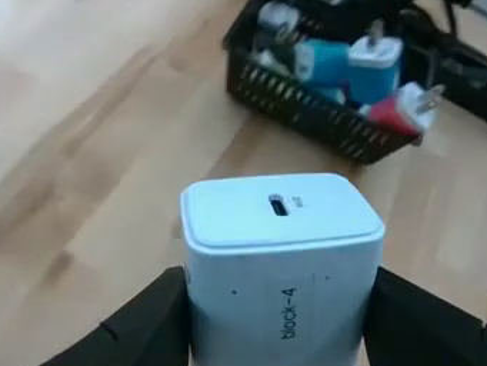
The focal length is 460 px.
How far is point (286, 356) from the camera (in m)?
0.092
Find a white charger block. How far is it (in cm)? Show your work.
Position in the image: (280, 285)
Opposite edges: (189, 295), (374, 281)
Size in the image = √((374 - 189)² + (295 - 281)²) = 186 px
True size ≈ 3.5 cm
Distance from the camera = focal length × true size / size in the image = 460 × 3.5 / 186 = 8.7 cm
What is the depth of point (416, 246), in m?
0.338
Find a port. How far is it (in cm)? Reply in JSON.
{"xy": [280, 206], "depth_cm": 9.2}
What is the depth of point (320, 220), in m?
0.086
